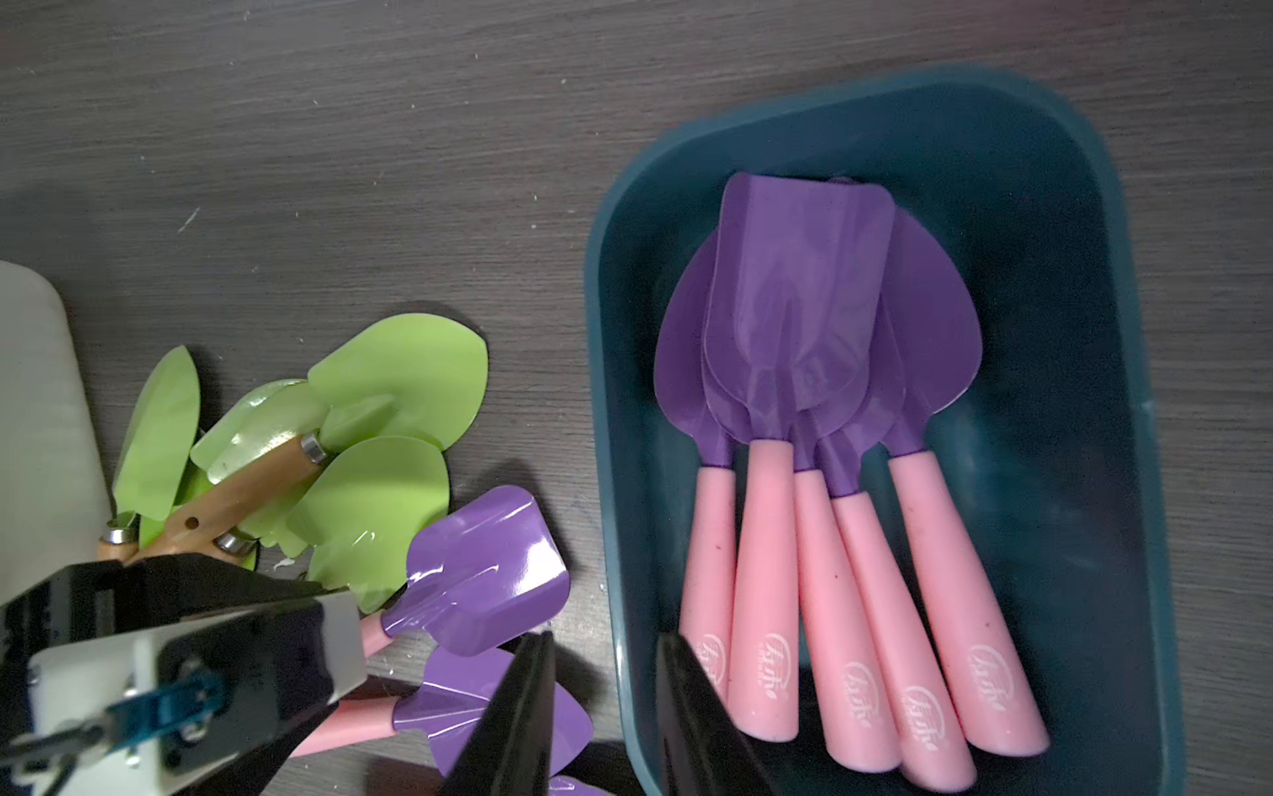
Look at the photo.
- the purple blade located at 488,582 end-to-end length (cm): 9.9
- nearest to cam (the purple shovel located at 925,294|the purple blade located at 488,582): purple shovel
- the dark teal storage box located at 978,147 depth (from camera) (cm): 14.8
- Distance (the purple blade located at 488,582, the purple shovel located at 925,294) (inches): 9.1
